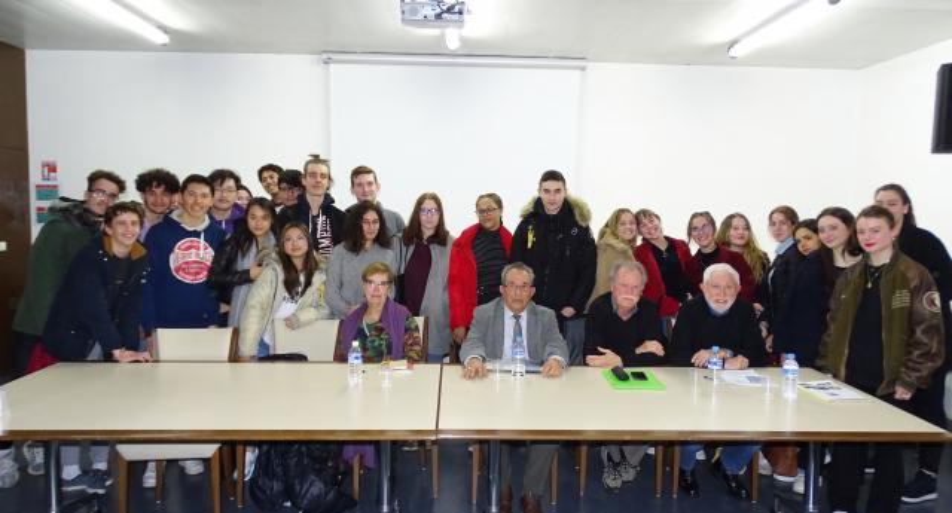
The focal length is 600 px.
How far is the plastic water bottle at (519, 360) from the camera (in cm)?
286.7
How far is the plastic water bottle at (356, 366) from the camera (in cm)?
279.5
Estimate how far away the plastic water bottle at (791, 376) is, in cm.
275.0
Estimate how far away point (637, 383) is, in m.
2.752
